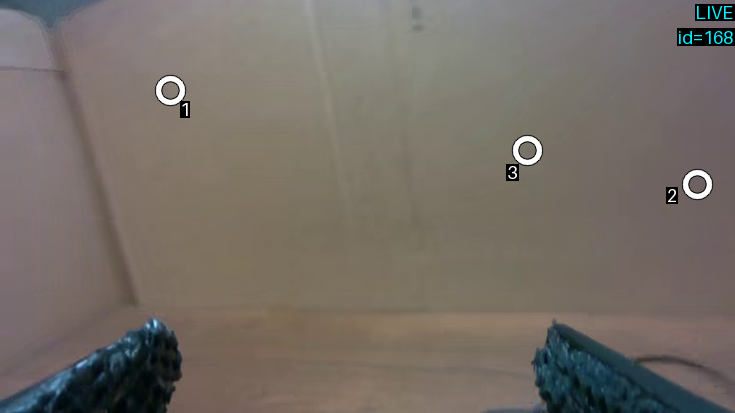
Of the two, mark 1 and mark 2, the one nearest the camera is mark 2.
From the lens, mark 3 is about 60.3 centimeters away.
